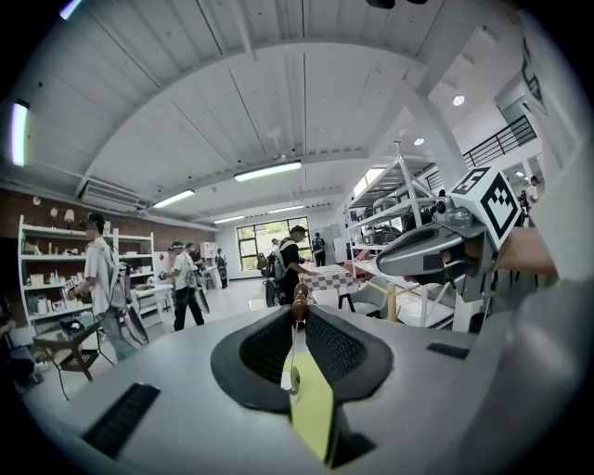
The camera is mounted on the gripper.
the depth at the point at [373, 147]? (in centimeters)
Estimated at 211.5 cm.
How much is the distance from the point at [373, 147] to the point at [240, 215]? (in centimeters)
I get 433.7 cm.
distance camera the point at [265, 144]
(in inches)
80.1 in, roughly.
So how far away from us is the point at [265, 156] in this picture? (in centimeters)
Maybe 235.1 cm.
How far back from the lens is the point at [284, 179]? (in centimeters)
333.8 cm from the camera.
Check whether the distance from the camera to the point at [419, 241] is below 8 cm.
no
